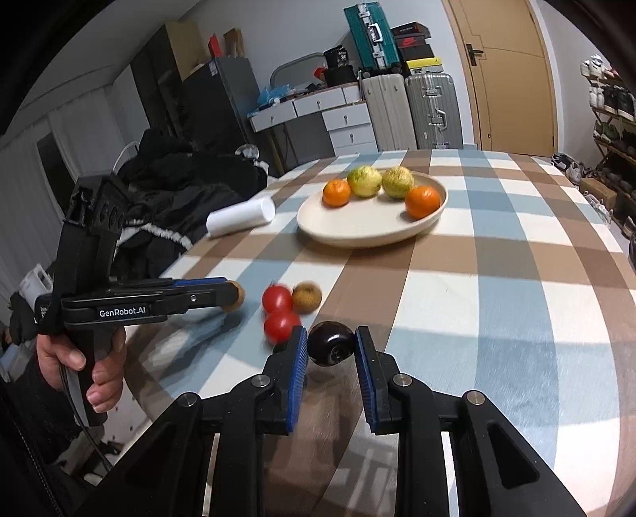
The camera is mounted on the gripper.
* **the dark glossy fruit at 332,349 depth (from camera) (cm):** 12
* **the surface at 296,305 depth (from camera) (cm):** 21
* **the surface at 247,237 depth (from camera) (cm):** 38
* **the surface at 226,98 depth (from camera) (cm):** 168
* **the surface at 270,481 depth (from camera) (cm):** 11
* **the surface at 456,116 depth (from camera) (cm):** 138
